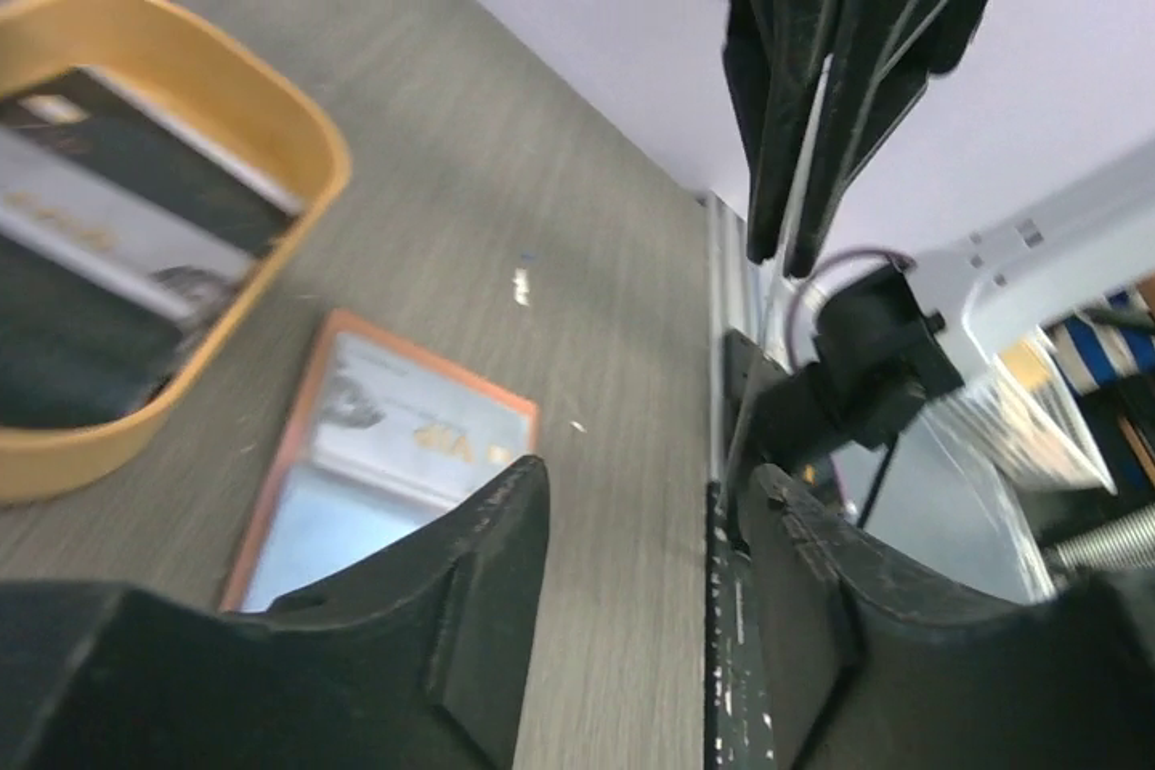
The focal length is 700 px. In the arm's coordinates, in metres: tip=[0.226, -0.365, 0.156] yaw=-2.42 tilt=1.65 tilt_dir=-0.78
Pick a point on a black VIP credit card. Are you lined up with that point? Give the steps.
Black VIP credit card: pixel (74, 113)
Going straight down, the gripper lands at: (361, 684)
Offset right in the picture ≈ -0.166 m
Offset up in the picture ≈ 0.142 m
Picture right, in the arm's axes = (cos(yaw), sin(yaw)) = (cos(-2.42), sin(-2.42)) = (-0.751, -0.661)
Picture up, in the arm's axes = (-sin(yaw), cos(yaw)) = (0.661, -0.751)
Move = offset right * picture right + offset up * picture up = -0.166 * (-0.751, -0.661) + 0.142 * (0.661, -0.751) = (0.219, 0.003) m
New position = tip + move = (0.226, -0.365) + (0.219, 0.003) = (0.445, -0.362) m
Length of the move = sqrt(0.219^2 + 0.003^2) = 0.219 m
Lined up (within 0.02 m)? 0.219 >= 0.02, so no
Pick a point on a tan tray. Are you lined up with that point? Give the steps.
Tan tray: pixel (135, 39)
Going straight down, the gripper lands at: (361, 684)
Offset right in the picture ≈ -0.168 m
Offset up in the picture ≈ 0.181 m
Picture right, in the arm's axes = (cos(yaw), sin(yaw)) = (cos(-2.42), sin(-2.42)) = (-0.751, -0.661)
Picture up, in the arm's axes = (-sin(yaw), cos(yaw)) = (0.661, -0.751)
Move = offset right * picture right + offset up * picture up = -0.168 * (-0.751, -0.661) + 0.181 * (0.661, -0.751) = (0.246, -0.025) m
New position = tip + move = (0.226, -0.365) + (0.246, -0.025) = (0.472, -0.390) m
Length of the move = sqrt(0.246^2 + (-0.025)^2) = 0.247 m
Lined up (within 0.02 m)? 0.247 >= 0.02, so no
